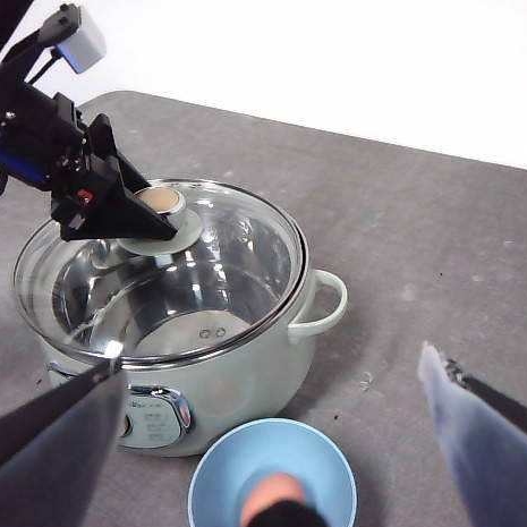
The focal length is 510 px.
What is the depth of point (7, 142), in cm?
33.0
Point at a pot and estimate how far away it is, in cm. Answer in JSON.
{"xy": [246, 373], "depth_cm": 38.5}
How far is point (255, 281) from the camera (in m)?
0.509
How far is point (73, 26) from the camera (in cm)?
32.2
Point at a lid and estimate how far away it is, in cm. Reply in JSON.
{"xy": [235, 254], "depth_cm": 51.1}
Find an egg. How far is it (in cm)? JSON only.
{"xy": [266, 492], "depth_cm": 38.3}
